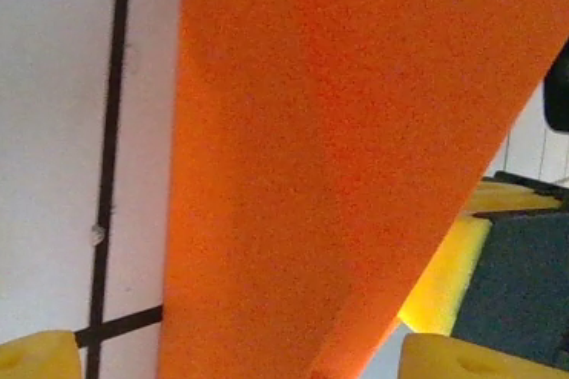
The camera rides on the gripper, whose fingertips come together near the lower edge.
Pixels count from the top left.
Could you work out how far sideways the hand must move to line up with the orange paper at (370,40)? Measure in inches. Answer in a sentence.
I'd say 1.0 inches right.
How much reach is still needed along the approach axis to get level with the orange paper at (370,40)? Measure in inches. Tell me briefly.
Something like 1.6 inches.
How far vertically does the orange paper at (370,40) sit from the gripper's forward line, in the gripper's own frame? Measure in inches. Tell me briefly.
1.5 inches up in the wrist view.
